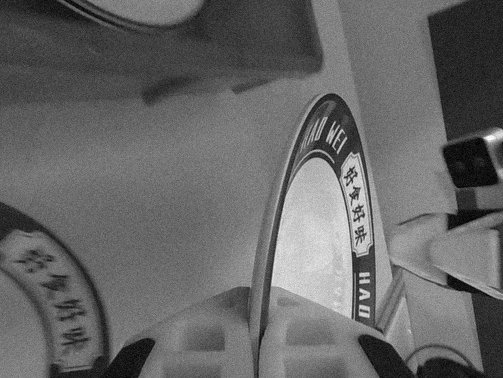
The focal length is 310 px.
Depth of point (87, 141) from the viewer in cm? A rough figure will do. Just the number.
18
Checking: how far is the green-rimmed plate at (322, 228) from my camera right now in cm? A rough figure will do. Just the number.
17
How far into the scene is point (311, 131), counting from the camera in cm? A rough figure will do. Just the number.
12
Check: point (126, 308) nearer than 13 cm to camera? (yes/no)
No.
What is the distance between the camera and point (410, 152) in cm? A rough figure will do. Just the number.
63
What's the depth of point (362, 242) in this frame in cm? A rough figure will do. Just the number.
20
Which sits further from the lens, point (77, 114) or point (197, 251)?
point (197, 251)
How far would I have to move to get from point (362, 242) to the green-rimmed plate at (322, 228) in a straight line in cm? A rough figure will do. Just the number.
5
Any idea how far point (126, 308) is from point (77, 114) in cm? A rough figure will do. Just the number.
12
